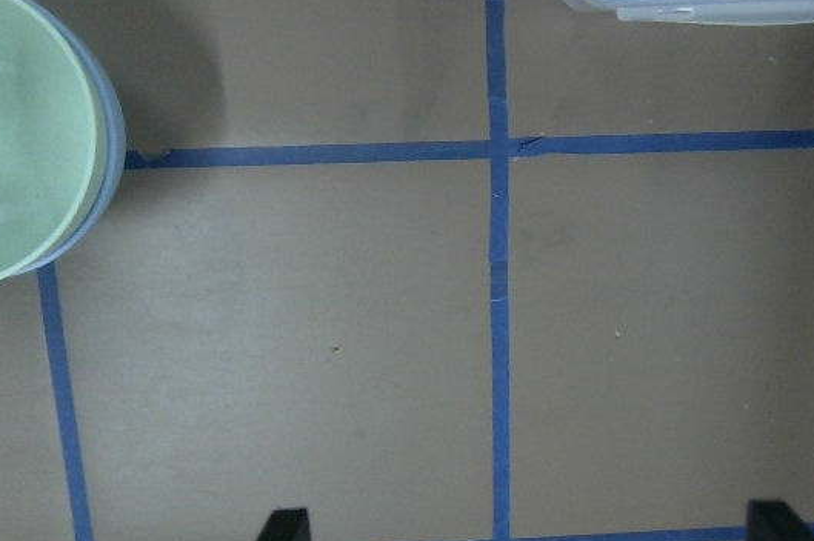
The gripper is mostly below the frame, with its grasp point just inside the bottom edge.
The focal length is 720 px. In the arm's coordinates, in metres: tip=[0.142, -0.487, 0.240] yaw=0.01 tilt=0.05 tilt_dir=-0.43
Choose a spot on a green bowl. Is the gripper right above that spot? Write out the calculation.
Green bowl: pixel (39, 109)
Where the gripper would land: (472, 307)
Gap right in the picture ~ -0.214 m
Gap up in the picture ~ 0.112 m
Picture right, in the arm's axes = (cos(yaw), sin(yaw)) = (cos(0.01), sin(0.01)) = (1.000, 0.010)
Picture up, in the arm's axes = (-sin(yaw), cos(yaw)) = (-0.010, 1.000)
Move = gap right * picture right + gap up * picture up = -0.214 * (1.000, 0.010) + 0.112 * (-0.010, 1.000) = (-0.215, 0.110) m
Target = tip + move = (0.142, -0.487) + (-0.215, 0.110) = (-0.073, -0.377) m
Length of the move = sqrt((-0.215)**2 + 0.110**2) = 0.242 m
Lined up (within 0.02 m)? 0.242 >= 0.02, so no
